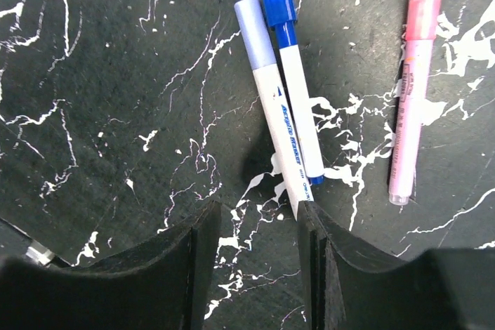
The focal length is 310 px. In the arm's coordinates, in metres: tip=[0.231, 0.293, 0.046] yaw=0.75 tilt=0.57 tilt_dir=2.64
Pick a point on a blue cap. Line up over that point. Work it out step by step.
Blue cap: at (253, 26)
Where the gripper would land: (269, 183)
Gap right in the picture ≈ -0.006 m
Gap up in the picture ≈ 0.083 m
Picture right, in the arm's axes = (cos(yaw), sin(yaw)) = (cos(0.75), sin(0.75)) = (0.732, 0.682)
Picture up, in the arm's axes = (-sin(yaw), cos(yaw)) = (-0.682, 0.732)
Move = gap right * picture right + gap up * picture up = -0.006 * (0.732, 0.682) + 0.083 * (-0.682, 0.732) = (-0.061, 0.057) m
New position = tip + move = (0.231, 0.293) + (-0.061, 0.057) = (0.170, 0.350) m
Distance to move = sqrt((-0.061)^2 + 0.057^2) = 0.083 m
Lined up to begin with (within 0.02 m)? 0.083 >= 0.02, so no
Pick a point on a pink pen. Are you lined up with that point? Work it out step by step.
Pink pen: at (416, 28)
Where the gripper would land: (269, 183)
Gap right in the picture ≈ 0.065 m
Gap up in the picture ≈ 0.082 m
Picture right, in the arm's axes = (cos(yaw), sin(yaw)) = (cos(0.75), sin(0.75)) = (0.732, 0.682)
Picture up, in the arm's axes = (-sin(yaw), cos(yaw)) = (-0.682, 0.732)
Move = gap right * picture right + gap up * picture up = 0.065 * (0.732, 0.682) + 0.082 * (-0.682, 0.732) = (-0.008, 0.104) m
New position = tip + move = (0.231, 0.293) + (-0.008, 0.104) = (0.223, 0.397) m
Distance to move = sqrt((-0.008)^2 + 0.104^2) = 0.104 m
Lined up (within 0.02 m)? 0.104 >= 0.02, so no
